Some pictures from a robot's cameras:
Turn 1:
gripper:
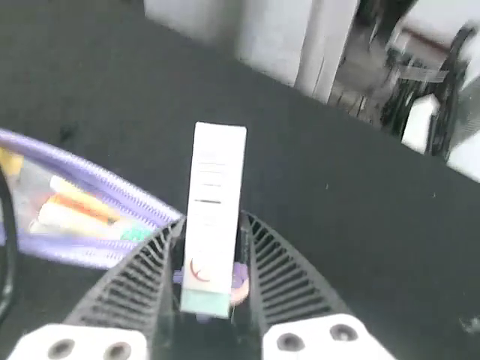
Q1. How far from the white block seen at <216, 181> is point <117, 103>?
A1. 0.299 m

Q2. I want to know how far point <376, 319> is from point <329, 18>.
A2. 0.395 m

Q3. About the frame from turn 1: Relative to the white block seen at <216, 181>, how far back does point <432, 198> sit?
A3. 0.269 m

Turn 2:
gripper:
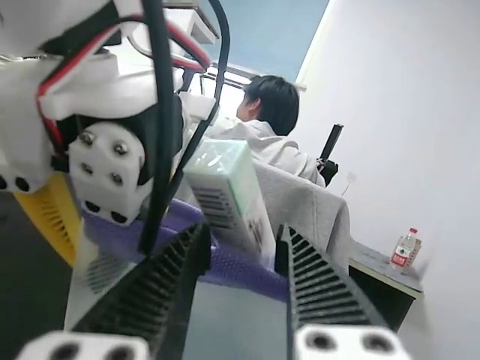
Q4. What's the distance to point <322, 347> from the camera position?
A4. 0.076 m

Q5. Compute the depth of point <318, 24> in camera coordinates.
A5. 1.919 m

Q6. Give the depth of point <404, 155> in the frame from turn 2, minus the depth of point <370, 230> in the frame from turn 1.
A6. 1.262 m

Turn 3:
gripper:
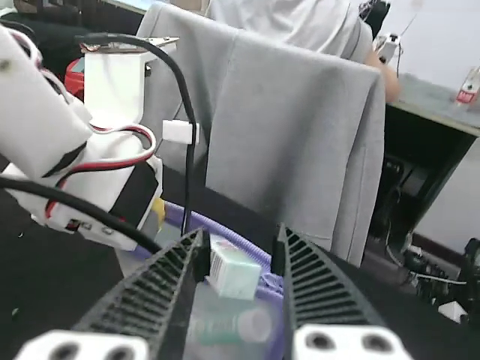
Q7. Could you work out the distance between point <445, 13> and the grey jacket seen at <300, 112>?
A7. 1.209 m

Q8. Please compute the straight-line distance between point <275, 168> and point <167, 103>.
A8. 0.241 m

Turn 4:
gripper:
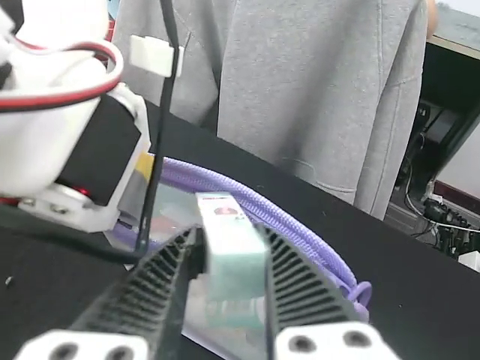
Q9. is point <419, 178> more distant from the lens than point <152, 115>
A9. yes

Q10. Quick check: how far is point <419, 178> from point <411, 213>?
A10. 0.199 m

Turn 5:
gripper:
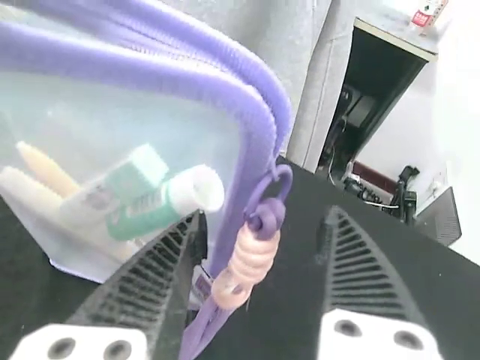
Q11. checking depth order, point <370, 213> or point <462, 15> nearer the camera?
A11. point <370, 213>

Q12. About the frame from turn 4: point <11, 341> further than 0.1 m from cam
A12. yes

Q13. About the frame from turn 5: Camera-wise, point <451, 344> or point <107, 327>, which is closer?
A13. point <107, 327>

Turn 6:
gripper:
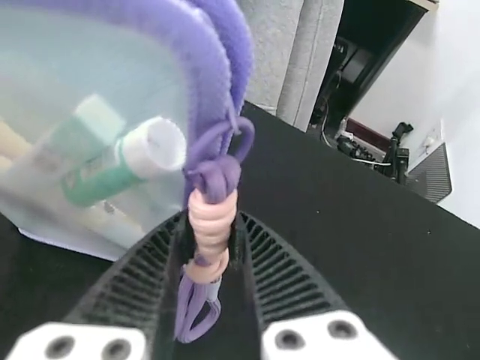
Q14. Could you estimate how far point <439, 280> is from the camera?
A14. 0.325 m

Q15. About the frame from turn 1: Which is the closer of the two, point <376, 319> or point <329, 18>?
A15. point <376, 319>

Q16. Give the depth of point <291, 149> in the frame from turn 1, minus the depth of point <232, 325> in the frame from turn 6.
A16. 0.151 m

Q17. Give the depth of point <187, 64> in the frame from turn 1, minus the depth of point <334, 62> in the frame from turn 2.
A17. -1.452 m

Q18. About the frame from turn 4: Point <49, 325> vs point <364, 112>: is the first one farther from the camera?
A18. no

